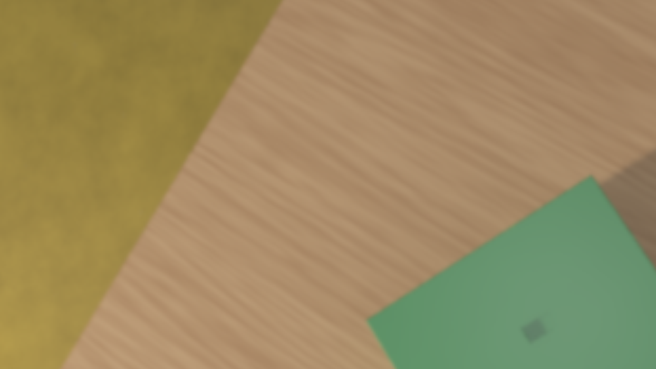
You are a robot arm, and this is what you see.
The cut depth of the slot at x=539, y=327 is 0.3 centimeters.
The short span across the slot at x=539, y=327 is 0.7 centimeters.
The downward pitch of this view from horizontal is 71 degrees.
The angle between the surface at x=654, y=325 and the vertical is 90 degrees.
